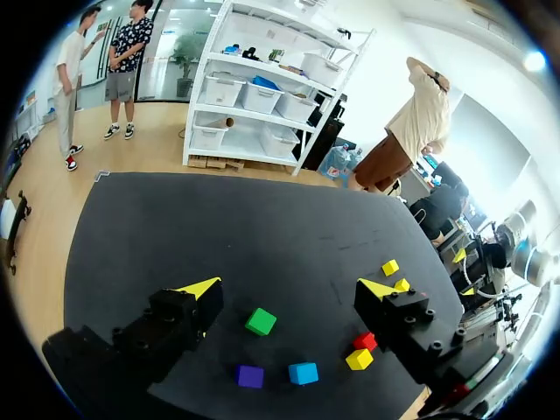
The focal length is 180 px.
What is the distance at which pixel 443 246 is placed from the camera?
5.930ft

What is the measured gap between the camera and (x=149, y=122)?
1599 millimetres

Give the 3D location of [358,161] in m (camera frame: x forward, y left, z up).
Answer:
(2.168, -0.892, 0.669)

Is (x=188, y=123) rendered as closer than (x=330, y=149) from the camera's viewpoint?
Yes

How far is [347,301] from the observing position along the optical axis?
0.321m

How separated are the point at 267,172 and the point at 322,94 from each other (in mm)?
1061

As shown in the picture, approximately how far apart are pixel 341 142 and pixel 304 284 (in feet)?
7.287

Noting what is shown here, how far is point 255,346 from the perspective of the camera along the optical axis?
209 mm

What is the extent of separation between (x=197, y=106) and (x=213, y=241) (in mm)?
1272

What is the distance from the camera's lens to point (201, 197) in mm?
346

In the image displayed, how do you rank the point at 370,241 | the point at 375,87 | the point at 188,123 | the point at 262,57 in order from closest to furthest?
the point at 370,241 → the point at 262,57 → the point at 188,123 → the point at 375,87

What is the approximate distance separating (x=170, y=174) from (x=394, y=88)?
10.164ft

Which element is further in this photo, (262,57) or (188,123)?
(188,123)

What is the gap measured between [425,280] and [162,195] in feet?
2.597

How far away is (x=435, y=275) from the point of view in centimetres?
52.5

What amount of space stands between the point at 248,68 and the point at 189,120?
2.469 feet

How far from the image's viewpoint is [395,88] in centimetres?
199.0

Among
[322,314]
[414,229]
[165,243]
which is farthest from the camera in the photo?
[414,229]

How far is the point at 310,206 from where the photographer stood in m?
0.468

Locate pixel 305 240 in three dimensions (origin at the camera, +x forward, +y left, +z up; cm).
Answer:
(38.8, -3.7, -5.6)

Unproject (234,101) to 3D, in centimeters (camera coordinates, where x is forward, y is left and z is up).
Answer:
(117.2, 41.3, 85.1)

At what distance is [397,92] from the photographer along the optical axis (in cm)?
203.5

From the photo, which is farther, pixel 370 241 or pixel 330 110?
pixel 330 110
